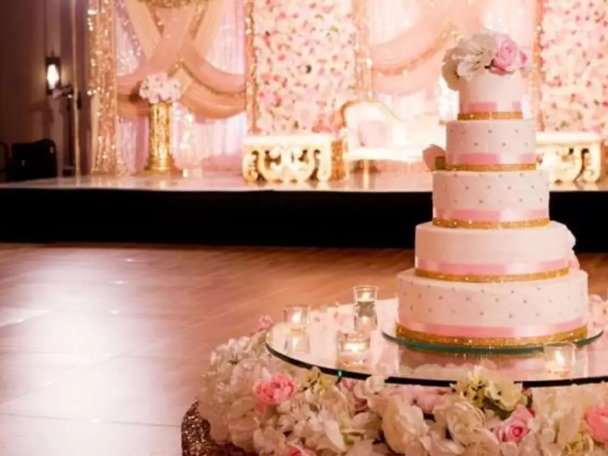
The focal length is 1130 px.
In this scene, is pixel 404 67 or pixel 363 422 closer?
pixel 363 422

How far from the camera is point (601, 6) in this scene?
11.3m

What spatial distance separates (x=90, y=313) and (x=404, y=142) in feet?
17.7

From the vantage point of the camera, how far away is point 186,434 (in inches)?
95.8

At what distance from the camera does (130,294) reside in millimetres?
7818

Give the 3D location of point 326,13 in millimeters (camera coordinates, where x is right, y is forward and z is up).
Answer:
(252, 12453, 2363)

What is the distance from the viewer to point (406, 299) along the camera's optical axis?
2.56 metres

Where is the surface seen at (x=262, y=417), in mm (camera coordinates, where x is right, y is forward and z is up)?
(-73, 2191, -355)

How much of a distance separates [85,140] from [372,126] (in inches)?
211

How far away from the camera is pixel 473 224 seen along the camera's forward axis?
2453 mm

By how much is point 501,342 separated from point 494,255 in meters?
0.19

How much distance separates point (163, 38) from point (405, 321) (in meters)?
11.6

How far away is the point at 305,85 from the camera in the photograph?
12.6 meters

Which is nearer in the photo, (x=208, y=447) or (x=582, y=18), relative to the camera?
(x=208, y=447)

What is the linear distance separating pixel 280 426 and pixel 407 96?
10564mm

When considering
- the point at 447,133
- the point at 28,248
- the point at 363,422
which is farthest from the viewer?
the point at 28,248

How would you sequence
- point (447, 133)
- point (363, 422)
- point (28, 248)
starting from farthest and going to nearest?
point (28, 248) → point (447, 133) → point (363, 422)

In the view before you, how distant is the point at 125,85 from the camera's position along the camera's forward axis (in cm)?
1397

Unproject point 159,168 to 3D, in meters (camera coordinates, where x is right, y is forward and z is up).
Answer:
(-1.65, 13.44, 0.69)

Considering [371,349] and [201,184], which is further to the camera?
[201,184]

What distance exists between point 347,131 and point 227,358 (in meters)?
9.32

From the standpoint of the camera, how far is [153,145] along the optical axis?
13.5 metres

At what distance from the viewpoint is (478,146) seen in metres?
2.47
